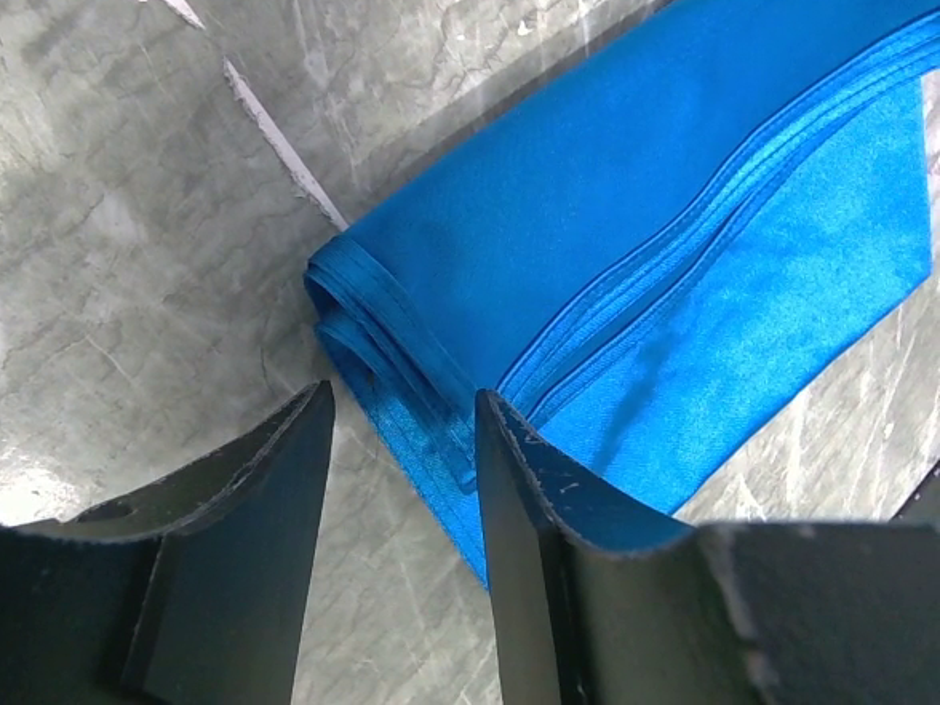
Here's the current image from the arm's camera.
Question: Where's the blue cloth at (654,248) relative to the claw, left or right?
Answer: Right

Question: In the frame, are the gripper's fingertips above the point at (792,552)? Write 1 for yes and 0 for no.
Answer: 1

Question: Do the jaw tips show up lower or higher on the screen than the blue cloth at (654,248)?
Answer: Lower

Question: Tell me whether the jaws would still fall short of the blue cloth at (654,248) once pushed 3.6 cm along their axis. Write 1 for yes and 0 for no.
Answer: 1

